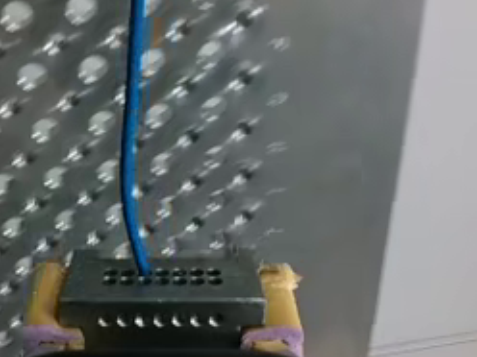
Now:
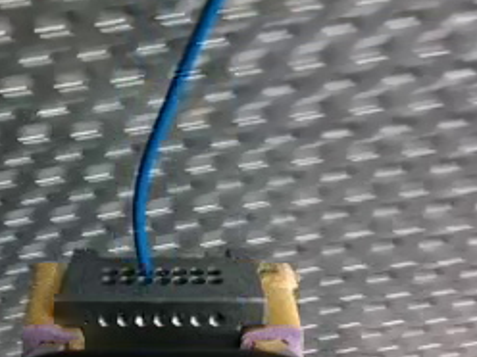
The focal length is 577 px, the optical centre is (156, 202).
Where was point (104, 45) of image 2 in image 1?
out of view
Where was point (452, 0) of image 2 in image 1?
out of view
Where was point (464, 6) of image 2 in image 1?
out of view
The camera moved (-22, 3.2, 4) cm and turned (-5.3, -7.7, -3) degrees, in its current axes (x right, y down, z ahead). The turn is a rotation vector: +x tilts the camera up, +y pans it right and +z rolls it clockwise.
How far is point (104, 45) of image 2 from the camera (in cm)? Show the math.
Same point in image 1: out of view, so can't triangulate
Depth ≈ 19.1 cm
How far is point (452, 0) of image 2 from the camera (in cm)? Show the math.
Same point in image 1: out of view, so can't triangulate
Depth ≈ 17.9 cm
